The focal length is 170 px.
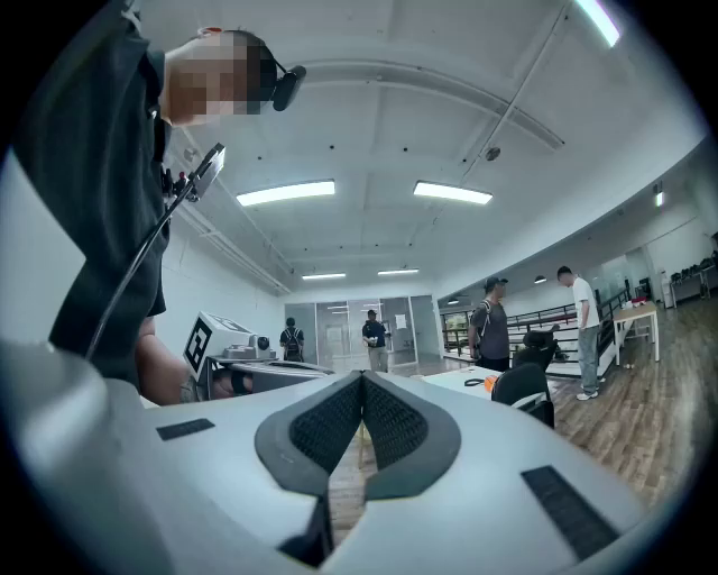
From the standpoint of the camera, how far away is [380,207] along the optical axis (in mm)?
3359

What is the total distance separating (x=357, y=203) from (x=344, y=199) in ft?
0.935

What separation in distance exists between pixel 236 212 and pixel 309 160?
189.9cm

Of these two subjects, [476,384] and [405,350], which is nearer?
[476,384]

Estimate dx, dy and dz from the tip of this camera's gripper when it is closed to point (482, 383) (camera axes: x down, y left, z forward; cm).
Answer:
(64.4, -87.0, 86.7)

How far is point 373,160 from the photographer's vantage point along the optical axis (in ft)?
7.294

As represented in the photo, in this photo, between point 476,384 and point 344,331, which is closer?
point 476,384

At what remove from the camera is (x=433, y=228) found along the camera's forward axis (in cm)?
419.9

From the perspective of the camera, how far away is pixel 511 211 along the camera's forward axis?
257.2cm

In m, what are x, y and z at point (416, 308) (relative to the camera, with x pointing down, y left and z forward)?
(0.752, -1.889, 5.800)

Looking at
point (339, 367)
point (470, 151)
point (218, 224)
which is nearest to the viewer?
point (470, 151)

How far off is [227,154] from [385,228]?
3558 mm

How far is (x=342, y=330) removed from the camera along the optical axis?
17.726 ft

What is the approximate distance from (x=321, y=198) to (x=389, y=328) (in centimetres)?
437.8

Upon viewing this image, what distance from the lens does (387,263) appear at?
19.395ft

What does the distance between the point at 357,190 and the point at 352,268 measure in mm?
3216

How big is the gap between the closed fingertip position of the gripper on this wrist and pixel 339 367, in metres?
5.662

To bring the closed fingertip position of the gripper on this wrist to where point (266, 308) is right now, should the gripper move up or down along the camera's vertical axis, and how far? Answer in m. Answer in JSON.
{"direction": "down", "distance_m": 0.560}

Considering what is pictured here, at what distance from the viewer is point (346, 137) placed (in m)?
1.821

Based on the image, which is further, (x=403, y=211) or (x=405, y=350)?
(x=405, y=350)

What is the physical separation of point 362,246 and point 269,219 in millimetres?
2631

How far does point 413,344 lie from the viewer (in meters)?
5.495

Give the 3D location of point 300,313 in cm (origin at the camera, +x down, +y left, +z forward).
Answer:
(89.4, 210.1, 539.1)

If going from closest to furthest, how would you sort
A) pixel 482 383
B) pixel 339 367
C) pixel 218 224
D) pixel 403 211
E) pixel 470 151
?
pixel 482 383 → pixel 470 151 → pixel 218 224 → pixel 403 211 → pixel 339 367

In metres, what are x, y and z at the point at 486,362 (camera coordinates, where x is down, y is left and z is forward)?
(0.855, -1.398, 1.583)

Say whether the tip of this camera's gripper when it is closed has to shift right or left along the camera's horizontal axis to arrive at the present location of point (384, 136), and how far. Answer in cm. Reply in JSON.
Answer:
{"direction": "right", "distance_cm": 29.0}

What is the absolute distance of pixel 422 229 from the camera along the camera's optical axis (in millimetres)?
4258
